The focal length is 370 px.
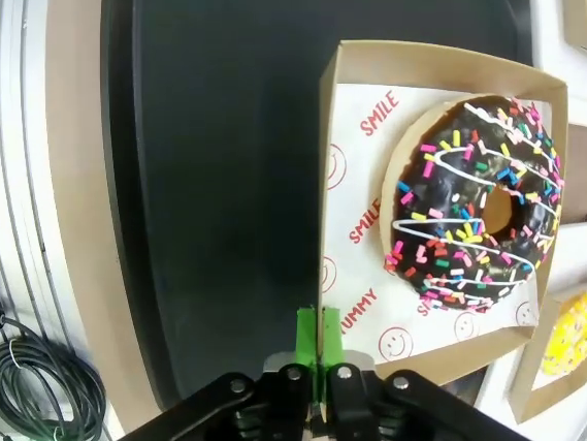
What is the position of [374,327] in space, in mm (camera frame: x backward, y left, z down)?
(-149, -34, 45)

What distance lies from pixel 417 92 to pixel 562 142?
2.98 inches

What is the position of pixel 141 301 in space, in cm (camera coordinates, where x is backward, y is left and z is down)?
(-20.0, 8.8, 4.6)

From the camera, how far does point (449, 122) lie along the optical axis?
0.361 ft

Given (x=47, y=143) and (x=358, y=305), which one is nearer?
(x=358, y=305)

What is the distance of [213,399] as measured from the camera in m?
0.091

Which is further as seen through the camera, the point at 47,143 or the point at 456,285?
the point at 47,143

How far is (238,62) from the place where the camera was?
7.08 inches

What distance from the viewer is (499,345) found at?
0.160 meters

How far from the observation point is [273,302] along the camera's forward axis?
0.223m

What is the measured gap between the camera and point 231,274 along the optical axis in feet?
0.695

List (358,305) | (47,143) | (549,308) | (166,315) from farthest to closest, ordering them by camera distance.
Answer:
(549,308) → (166,315) → (47,143) → (358,305)

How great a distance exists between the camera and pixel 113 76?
0.160 meters

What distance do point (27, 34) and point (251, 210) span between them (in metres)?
0.286

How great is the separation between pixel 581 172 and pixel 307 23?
259 millimetres

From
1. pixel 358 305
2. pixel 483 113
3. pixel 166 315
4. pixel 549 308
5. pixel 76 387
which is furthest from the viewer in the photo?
pixel 76 387

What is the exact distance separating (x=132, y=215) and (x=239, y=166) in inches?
2.48

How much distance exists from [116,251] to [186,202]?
0.049 metres

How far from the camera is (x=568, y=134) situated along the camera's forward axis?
0.775 ft

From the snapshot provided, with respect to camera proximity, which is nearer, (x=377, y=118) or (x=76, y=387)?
(x=377, y=118)

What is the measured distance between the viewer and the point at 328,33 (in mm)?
184

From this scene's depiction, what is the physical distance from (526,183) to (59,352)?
447 mm

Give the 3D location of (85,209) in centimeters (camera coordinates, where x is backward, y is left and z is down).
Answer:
(-18.3, 11.5, -0.6)
